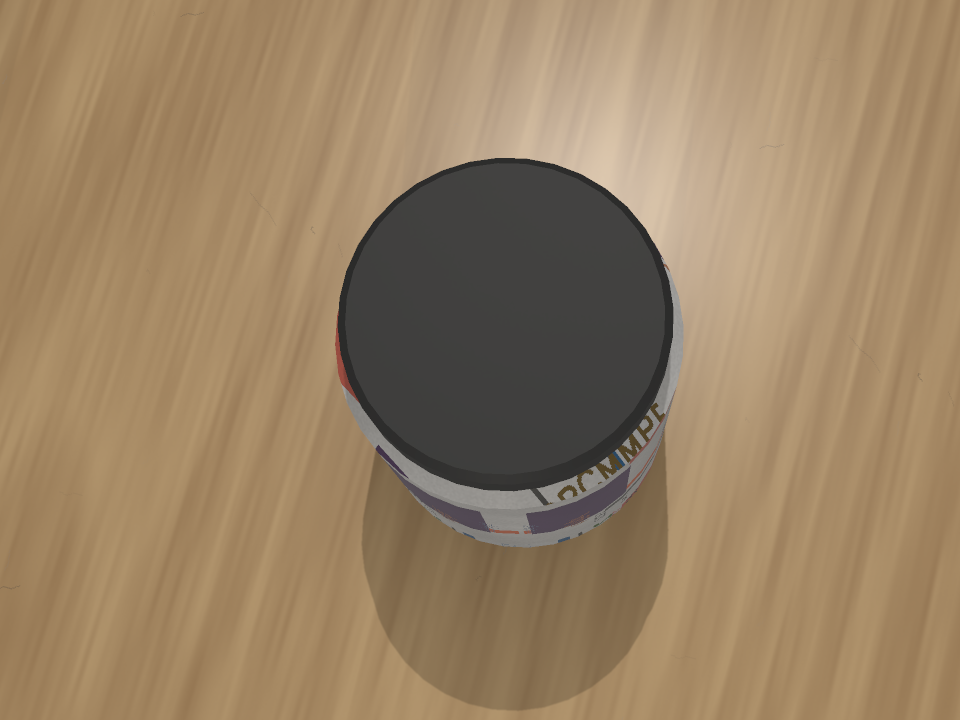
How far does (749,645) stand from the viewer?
457 millimetres

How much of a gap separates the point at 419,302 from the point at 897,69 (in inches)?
8.05

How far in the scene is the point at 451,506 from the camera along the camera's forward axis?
389 millimetres

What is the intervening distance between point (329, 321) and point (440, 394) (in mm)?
133

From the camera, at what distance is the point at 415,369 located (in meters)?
0.36

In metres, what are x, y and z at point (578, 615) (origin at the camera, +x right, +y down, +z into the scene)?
(0.028, 0.073, 0.461)

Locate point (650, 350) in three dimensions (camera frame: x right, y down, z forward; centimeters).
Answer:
(3.8, -0.2, 35.7)

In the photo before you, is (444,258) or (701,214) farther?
(701,214)

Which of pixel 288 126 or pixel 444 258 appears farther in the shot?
pixel 288 126

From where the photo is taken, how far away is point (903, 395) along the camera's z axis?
0.47 meters

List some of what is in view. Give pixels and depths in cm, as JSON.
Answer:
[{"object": "jar", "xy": [511, 349], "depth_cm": 35.9}]

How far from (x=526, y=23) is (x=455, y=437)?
19.1cm

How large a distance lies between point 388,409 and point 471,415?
0.02 m

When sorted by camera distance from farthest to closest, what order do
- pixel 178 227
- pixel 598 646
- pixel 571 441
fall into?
pixel 178 227 → pixel 598 646 → pixel 571 441

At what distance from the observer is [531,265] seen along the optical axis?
14.30 inches

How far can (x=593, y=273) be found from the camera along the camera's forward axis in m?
0.36

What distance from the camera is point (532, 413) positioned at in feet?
1.17

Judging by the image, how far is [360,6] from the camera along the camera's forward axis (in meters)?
0.51
